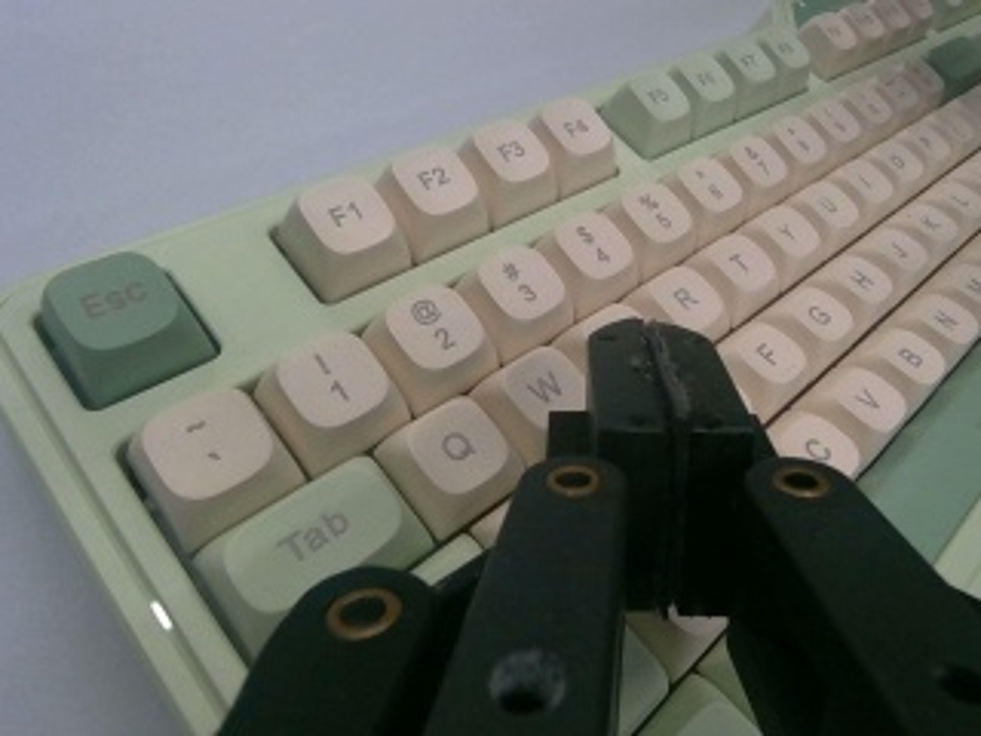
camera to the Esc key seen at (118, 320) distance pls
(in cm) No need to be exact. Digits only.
9
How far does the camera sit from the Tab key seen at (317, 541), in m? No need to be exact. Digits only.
0.09
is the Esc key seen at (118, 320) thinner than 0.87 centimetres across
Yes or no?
no
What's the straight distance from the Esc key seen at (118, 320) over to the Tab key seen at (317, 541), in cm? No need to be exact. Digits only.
4
